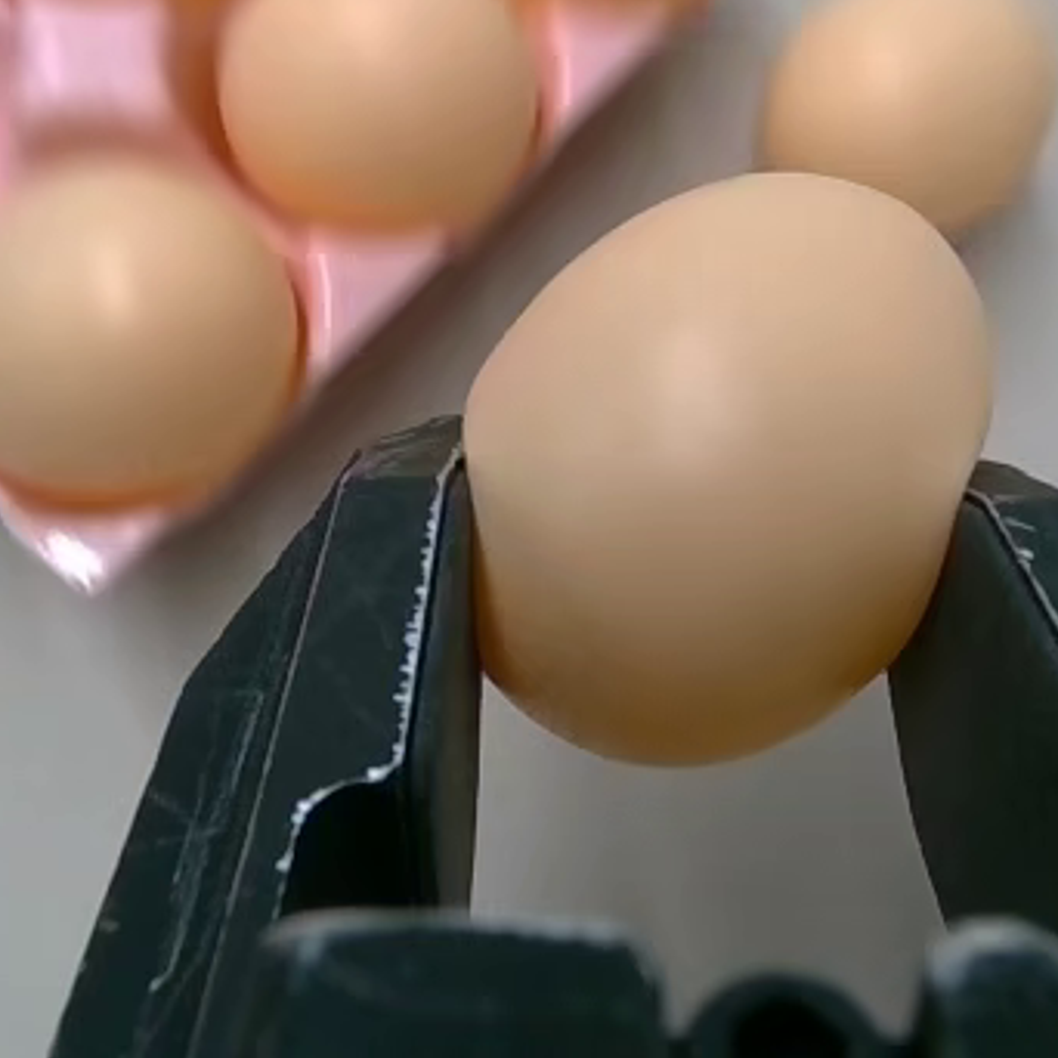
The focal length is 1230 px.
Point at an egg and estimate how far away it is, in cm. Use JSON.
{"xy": [731, 419], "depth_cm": 7.9}
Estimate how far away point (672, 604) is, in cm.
7.9
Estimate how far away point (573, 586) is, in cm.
8.1
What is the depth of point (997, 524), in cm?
8.1
